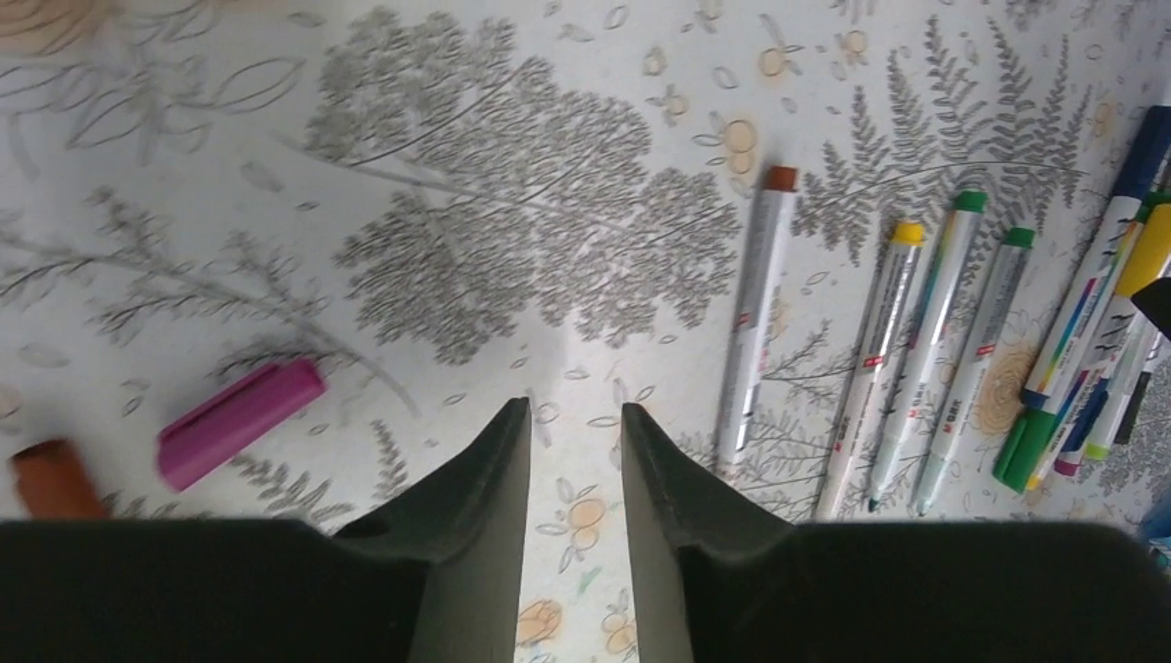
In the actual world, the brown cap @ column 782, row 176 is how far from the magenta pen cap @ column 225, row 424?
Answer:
Straight line: 0.171 metres.
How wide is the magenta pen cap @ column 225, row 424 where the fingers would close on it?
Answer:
0.014 metres or so.
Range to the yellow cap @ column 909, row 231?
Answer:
0.212 metres from the camera.
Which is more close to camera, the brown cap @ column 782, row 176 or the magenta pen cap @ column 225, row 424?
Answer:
I'd say the magenta pen cap.
